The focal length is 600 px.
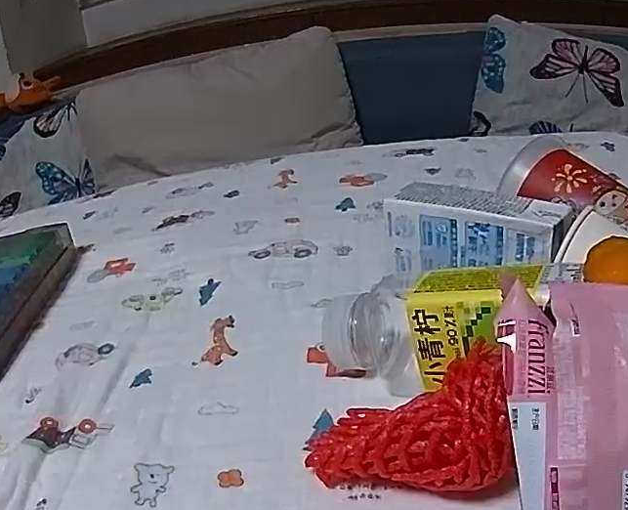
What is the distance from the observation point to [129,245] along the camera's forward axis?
21.50 inches

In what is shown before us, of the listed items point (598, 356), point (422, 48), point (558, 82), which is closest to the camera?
point (598, 356)

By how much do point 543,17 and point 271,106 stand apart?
847 mm

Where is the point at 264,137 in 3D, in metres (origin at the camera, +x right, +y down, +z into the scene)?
(-0.108, -0.250, 1.255)

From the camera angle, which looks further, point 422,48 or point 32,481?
point 422,48

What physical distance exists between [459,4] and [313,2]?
470 millimetres

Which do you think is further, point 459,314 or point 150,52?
point 150,52

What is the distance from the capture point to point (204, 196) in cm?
62.6

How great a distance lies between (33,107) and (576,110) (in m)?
1.313

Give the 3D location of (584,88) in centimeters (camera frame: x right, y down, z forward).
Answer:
(56.7, -39.2, 119.7)

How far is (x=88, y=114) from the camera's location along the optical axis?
1.290 metres

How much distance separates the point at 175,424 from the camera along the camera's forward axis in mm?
312

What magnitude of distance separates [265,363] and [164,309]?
0.394ft

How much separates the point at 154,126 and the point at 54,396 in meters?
0.989

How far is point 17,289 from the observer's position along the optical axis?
1.452 feet

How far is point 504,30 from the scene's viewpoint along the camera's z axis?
1.262 m

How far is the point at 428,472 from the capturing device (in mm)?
226

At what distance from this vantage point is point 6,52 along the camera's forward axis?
4.857 ft

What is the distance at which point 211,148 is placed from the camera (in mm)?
1253

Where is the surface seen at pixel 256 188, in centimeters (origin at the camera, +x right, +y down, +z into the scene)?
(-6.0, -7.0, 62.0)

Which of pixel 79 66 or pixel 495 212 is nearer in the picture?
pixel 495 212

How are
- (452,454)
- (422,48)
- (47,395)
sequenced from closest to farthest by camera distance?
(452,454)
(47,395)
(422,48)
